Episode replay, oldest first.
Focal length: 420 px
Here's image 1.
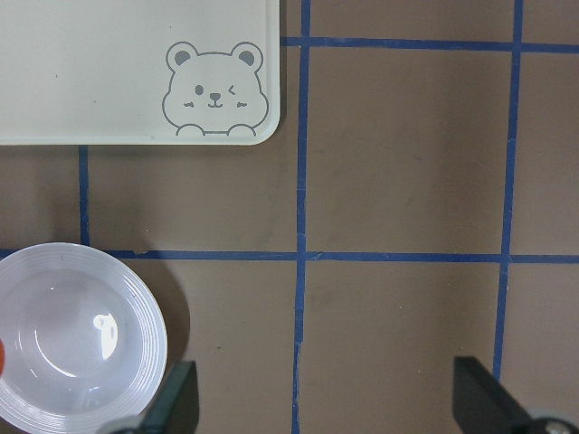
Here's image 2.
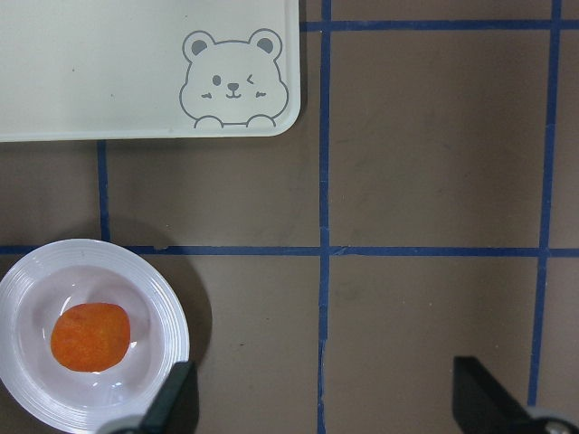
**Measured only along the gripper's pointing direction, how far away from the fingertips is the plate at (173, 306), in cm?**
28.2 cm

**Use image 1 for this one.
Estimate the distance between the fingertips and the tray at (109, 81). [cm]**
41.9 cm

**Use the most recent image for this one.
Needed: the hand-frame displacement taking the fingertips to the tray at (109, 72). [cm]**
left: 20.8 cm / up: 17.9 cm / forward: 31.0 cm

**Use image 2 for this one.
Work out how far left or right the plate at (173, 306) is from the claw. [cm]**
left: 13.9 cm

